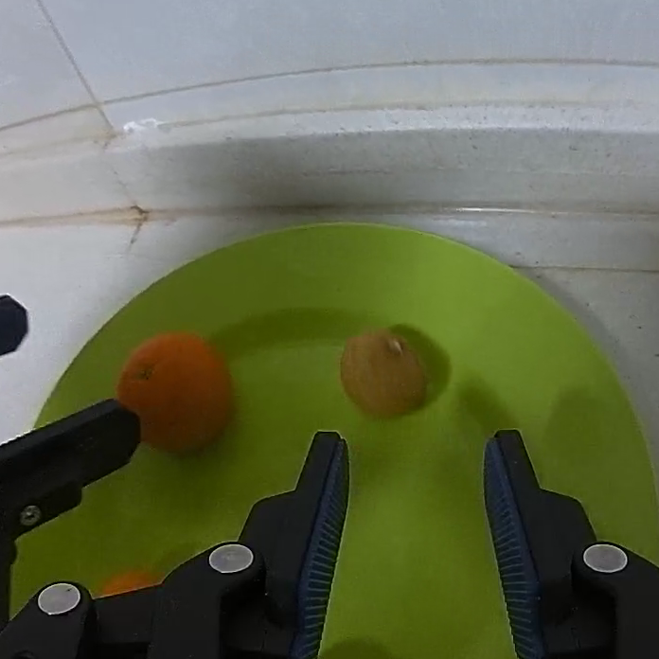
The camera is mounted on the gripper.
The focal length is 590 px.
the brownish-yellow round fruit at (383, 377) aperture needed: 2.5 centimeters.
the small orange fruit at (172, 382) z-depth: 17.2 centimeters.
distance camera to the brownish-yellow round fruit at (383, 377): 18.1 centimeters.
